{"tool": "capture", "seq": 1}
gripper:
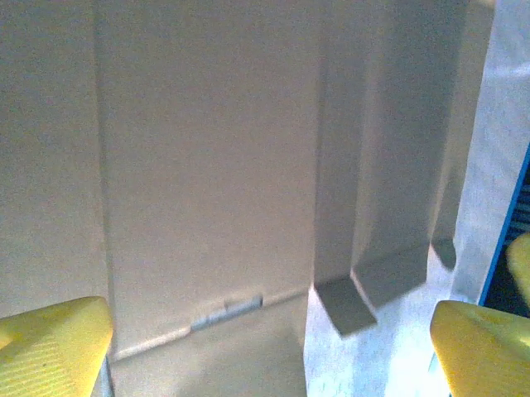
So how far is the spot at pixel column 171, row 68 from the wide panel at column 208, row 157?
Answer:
5.2 centimeters
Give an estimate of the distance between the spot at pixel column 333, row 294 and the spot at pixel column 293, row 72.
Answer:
19.5 centimeters
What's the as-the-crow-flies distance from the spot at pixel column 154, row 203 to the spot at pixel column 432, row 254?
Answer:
36.9 centimeters
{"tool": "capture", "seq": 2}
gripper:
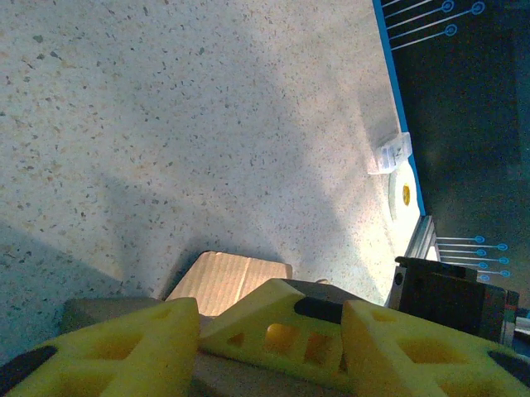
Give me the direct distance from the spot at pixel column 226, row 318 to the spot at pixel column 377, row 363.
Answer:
6.0 centimeters
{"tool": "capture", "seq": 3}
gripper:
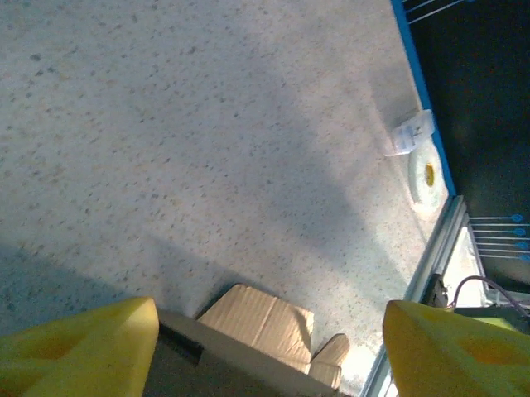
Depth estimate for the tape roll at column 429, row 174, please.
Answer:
54.8 centimeters
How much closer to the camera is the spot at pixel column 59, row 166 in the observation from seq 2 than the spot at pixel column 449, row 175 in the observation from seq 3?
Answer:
50.2 centimeters
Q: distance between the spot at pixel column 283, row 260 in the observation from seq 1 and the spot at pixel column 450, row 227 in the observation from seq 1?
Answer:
29.7 centimeters
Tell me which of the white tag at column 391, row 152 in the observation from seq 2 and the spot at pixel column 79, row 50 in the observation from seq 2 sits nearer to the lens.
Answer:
the spot at pixel column 79, row 50 in the observation from seq 2
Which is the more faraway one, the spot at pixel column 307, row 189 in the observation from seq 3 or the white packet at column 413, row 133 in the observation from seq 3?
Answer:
the white packet at column 413, row 133 in the observation from seq 3
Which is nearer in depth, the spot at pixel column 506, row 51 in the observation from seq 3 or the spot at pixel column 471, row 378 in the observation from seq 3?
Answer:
the spot at pixel column 471, row 378 in the observation from seq 3
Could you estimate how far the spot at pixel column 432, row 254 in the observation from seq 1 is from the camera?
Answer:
41.2 centimeters
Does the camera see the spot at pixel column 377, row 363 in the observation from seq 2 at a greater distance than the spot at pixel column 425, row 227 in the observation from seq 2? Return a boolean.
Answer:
false
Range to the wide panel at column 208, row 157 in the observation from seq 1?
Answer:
19.2 centimeters
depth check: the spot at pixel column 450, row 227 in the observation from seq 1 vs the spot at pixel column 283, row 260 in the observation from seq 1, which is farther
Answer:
the spot at pixel column 450, row 227 in the observation from seq 1
